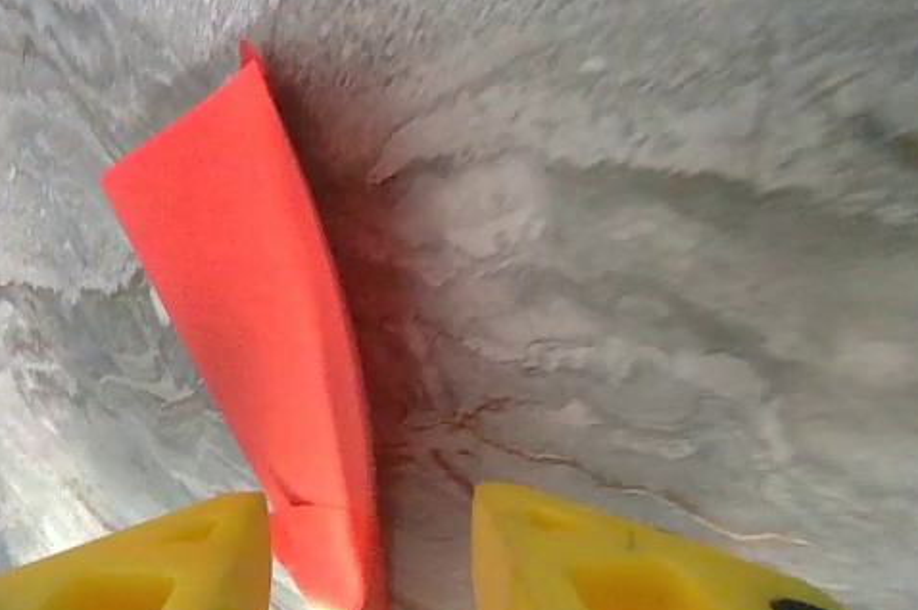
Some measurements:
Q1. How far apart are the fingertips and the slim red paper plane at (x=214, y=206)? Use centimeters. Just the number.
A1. 9.8

